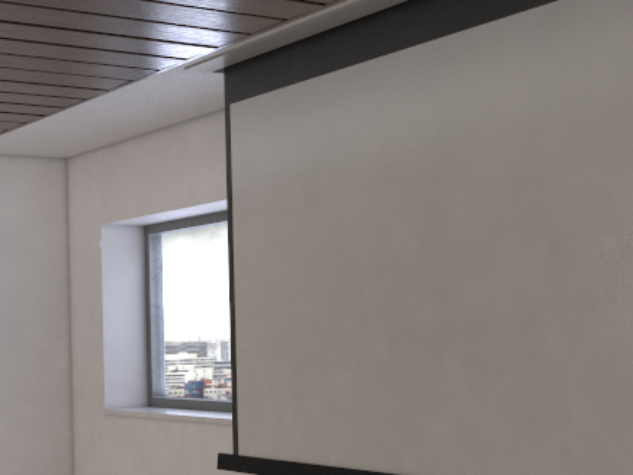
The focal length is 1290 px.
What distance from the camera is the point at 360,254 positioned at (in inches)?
240

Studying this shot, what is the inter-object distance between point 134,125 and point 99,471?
278 centimetres

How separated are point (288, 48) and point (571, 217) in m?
2.20

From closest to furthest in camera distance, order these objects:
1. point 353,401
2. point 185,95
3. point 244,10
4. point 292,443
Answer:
point 244,10 < point 353,401 < point 292,443 < point 185,95

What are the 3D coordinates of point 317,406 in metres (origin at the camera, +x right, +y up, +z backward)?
(0.00, -0.84, -6.37)

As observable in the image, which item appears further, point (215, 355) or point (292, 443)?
point (215, 355)

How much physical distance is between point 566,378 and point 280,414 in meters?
2.06

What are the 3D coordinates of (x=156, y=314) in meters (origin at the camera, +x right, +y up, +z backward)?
(-1.26, -0.60, -10.06)

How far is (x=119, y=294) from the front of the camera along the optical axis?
9976mm

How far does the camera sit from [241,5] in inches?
157

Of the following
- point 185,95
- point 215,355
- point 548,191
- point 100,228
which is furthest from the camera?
point 100,228

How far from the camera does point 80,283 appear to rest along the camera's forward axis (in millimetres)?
10229

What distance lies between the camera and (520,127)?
206 inches

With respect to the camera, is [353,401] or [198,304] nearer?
[353,401]

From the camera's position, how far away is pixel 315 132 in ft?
21.1

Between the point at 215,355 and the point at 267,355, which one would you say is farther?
the point at 215,355

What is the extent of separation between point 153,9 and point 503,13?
1.85 metres

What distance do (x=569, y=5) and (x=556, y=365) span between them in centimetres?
139

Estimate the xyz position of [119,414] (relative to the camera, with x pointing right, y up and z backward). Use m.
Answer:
(-1.47, -1.33, -9.59)

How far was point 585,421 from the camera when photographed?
4.89 m

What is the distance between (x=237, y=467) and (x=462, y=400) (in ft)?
6.24

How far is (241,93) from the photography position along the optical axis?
7028mm

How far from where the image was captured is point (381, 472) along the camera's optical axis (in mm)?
5920
